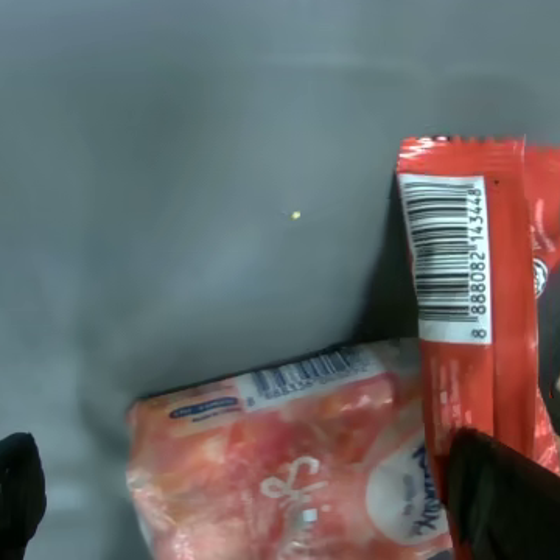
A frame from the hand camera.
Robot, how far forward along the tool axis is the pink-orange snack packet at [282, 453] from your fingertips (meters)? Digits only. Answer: 0.008
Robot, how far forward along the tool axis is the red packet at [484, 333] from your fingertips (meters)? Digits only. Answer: 0.009
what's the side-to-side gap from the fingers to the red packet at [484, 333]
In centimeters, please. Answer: 4.4 right
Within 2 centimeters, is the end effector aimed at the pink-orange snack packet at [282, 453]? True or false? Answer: True
